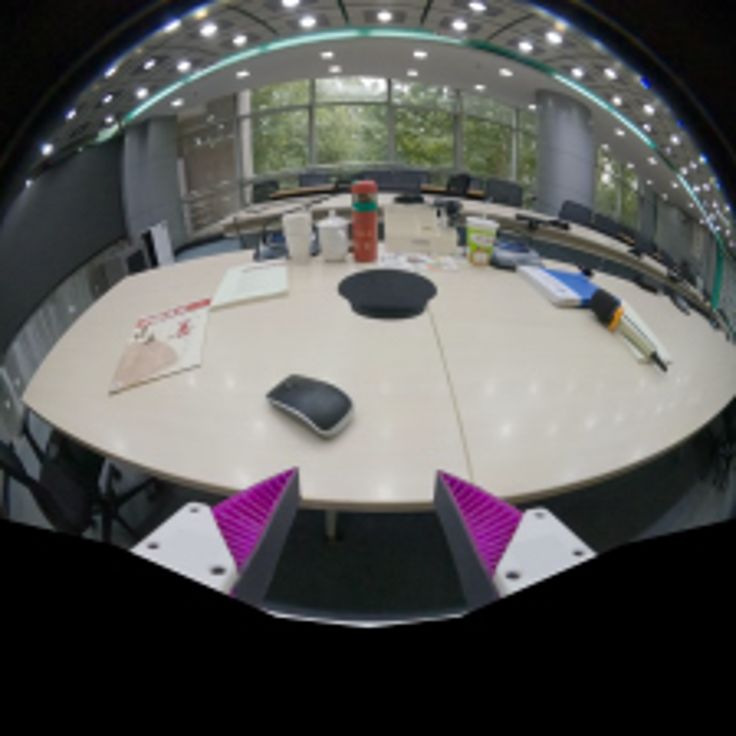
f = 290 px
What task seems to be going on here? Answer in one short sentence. The gripper seems to be approaching the table to pick up the computer mouse.
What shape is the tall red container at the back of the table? An upright cylinder
Along the viewing direction, how far away is the sheet at pixel [251, 284]? 62 cm
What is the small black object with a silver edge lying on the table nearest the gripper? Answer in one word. Mouse
